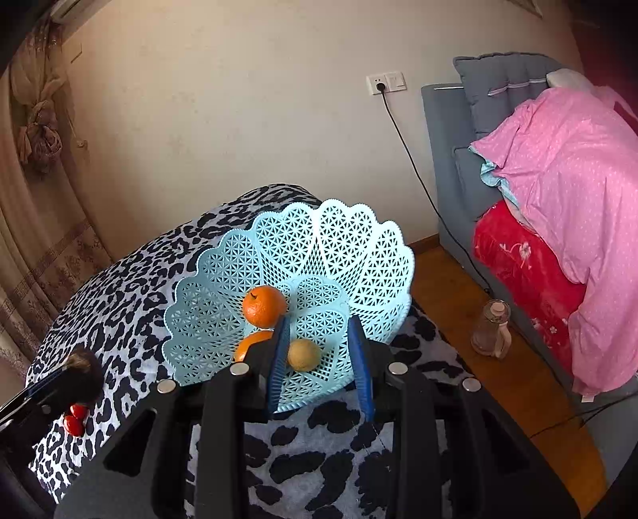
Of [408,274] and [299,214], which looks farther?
[299,214]

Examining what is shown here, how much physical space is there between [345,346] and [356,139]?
3.207ft

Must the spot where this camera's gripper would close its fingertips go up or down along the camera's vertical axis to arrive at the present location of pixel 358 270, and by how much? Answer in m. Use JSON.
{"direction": "up", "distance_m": 0.028}

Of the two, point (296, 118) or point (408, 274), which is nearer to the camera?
point (408, 274)

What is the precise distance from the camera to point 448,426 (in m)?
0.061

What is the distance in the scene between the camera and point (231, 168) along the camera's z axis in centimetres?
92.4

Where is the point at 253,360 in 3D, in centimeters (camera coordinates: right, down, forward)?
(-2.4, 3.7, 8.6)

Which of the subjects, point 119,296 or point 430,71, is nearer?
point 119,296

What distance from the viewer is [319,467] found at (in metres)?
0.114

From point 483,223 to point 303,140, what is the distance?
82.5 cm

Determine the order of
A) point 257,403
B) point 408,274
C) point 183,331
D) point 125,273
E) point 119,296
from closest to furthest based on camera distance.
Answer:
point 257,403 → point 408,274 → point 183,331 → point 119,296 → point 125,273

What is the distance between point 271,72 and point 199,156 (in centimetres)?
45.2

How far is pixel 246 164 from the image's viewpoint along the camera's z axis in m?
0.928

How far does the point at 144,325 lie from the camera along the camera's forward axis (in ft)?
0.888

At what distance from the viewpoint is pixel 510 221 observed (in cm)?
71.6

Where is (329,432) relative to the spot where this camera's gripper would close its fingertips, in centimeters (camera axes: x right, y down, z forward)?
(0.8, 7.6, 0.4)

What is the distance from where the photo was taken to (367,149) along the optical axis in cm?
97.8

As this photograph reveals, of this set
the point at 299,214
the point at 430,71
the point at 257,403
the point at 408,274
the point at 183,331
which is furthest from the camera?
the point at 430,71

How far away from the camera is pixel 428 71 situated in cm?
80.5

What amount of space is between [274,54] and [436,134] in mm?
783

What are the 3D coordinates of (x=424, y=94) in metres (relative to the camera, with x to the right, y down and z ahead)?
(0.491, -0.756, 0.841)

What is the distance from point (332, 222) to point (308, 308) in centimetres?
9.2

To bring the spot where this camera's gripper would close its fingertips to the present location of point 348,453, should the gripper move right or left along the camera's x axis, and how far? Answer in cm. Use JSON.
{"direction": "right", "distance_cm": 1.9}

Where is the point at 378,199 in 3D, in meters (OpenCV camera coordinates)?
(0.295, -0.295, 1.103)

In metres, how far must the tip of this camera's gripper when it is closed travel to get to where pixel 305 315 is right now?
0.093

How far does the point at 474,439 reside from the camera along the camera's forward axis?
0.043 m
